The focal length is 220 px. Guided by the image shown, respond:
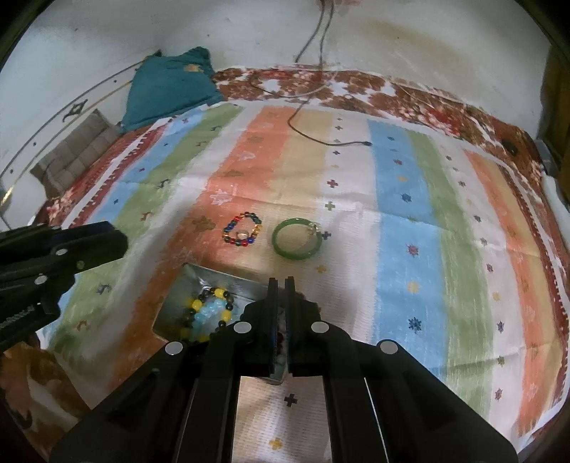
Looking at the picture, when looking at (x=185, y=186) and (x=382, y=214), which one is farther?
(x=185, y=186)

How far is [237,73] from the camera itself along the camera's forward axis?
776 millimetres

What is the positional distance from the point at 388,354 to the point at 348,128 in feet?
1.86

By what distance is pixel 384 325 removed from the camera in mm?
232

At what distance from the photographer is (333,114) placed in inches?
22.20

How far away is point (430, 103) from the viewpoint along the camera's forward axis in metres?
0.60

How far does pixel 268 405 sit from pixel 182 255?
0.23 metres

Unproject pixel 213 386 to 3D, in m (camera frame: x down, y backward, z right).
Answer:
(0.044, -0.049, -0.020)

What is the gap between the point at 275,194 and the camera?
1.222ft

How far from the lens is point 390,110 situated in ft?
1.96

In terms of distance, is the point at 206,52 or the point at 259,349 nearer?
the point at 259,349

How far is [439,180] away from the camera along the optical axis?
39.5 centimetres

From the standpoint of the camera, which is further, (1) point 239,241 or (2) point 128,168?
(2) point 128,168

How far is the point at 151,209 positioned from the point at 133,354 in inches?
10.45

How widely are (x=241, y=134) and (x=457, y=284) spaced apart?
0.55m

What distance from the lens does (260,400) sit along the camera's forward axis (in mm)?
186

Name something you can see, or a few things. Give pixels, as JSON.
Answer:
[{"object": "bangle", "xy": [296, 242]}]

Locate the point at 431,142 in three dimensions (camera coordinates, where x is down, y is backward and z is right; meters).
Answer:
(-0.265, -0.496, 0.432)
